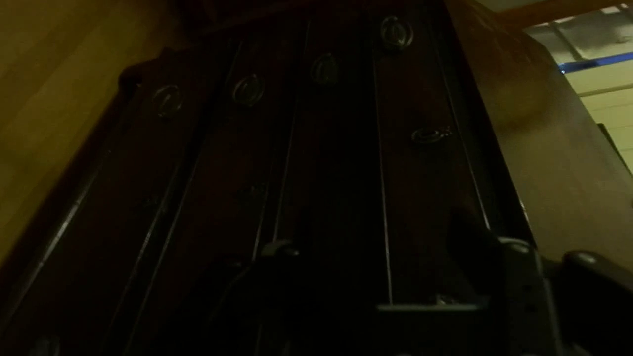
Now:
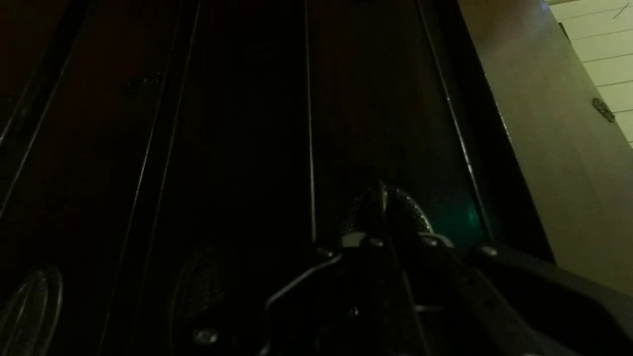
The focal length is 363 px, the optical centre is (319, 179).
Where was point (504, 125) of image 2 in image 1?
[538, 242]
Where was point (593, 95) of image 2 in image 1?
[630, 196]
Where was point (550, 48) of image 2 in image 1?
[587, 155]
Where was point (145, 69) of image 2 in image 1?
[252, 180]
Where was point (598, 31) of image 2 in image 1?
out of view
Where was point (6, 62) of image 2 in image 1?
[149, 171]
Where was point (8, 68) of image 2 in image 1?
[151, 176]
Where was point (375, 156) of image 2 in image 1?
[434, 261]
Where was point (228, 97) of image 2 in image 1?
[316, 206]
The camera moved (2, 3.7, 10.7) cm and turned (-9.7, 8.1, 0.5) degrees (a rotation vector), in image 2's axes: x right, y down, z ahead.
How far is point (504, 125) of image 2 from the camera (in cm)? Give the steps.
In image 1: (538, 242)
Lens distortion: small
Corrected for the turn = (538, 242) rotated by (9.7, -8.1, -0.5) degrees = (471, 176)
Disparity in y = 176 − 125 = 51 px
Pixels from centre = 176 − 179 = -3 px
Depth = (focal length × move down − pixels from centre × move ahead) ÷ disparity = (363 × 3.7 − (-3) × 10.7) ÷ 51 = (1343.1 − (-32.1)) ÷ 51 = 1375.2 ÷ 51 = 27.0 cm
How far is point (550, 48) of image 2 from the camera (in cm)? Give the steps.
In image 1: (587, 155)
Lens distortion: small
Corrected for the turn = (587, 155) rotated by (9.7, -8.1, -0.5) degrees = (520, 95)
Disparity in y = 95 − 48 = 47 px
Pixels from centre = 95 − 179 = -84 px
Depth = (focal length × move down − pixels from centre × move ahead) ÷ disparity = (363 × 3.7 − (-84) × 10.7) ÷ 47 = (1343.1 − (-898.8)) ÷ 47 = 2241.9 ÷ 47 = 47.7 cm
